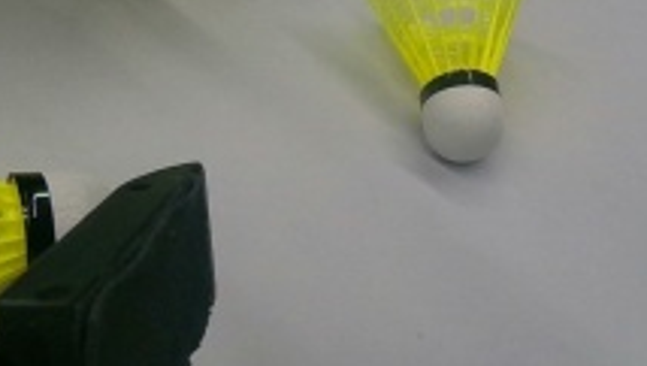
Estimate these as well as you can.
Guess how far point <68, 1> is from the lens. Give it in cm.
25.2 cm, roughly.
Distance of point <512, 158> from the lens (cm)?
Estimated at 21.9 cm.
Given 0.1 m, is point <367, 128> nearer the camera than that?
Nope
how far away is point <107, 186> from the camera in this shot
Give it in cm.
Roughly 18.4 cm from the viewpoint.
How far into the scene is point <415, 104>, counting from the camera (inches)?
Roughly 9.2 in from the viewpoint.
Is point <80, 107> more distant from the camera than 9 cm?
Yep
